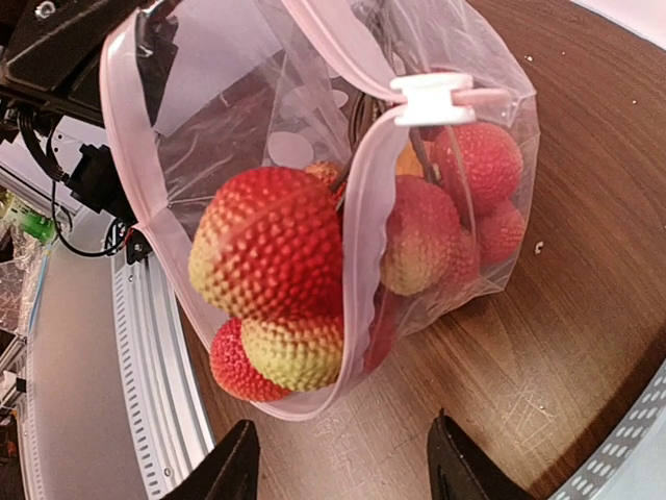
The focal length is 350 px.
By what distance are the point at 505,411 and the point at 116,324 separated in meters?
0.488

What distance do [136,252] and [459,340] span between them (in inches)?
17.48

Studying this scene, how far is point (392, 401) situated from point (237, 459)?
20.6cm

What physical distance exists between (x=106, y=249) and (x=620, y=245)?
685 millimetres

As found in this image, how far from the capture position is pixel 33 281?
62.7 cm

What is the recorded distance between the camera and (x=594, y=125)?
10.92 inches

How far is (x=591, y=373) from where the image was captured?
0.203 metres

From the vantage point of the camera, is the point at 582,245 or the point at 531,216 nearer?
the point at 582,245

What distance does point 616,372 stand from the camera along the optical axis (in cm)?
19.4

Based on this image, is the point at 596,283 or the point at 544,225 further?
the point at 544,225

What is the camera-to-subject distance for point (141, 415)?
0.345 meters

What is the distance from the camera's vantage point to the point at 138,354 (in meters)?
0.384

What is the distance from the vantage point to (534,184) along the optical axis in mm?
281

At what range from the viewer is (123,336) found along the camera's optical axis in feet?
1.350

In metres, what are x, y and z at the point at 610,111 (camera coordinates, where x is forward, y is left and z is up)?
(0.274, -0.285, 0.142)

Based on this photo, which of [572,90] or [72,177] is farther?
[72,177]

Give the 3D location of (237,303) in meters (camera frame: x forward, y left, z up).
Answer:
(0.073, 0.022, -0.012)
